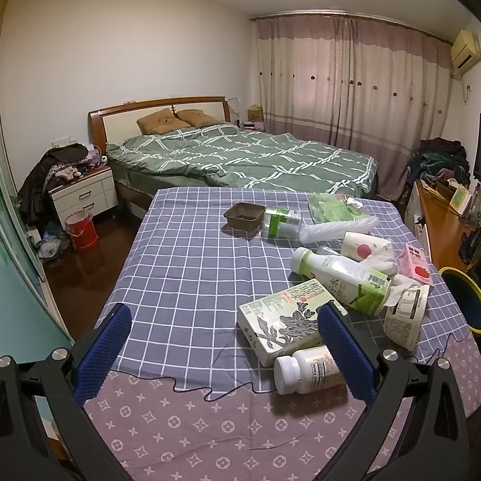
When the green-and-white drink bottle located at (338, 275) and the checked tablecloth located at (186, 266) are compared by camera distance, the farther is the checked tablecloth.
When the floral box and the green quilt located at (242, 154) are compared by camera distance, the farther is the green quilt.
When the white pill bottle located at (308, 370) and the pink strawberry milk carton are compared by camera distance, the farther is the pink strawberry milk carton.
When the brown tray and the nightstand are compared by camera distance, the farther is the nightstand.
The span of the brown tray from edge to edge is 76 millimeters.
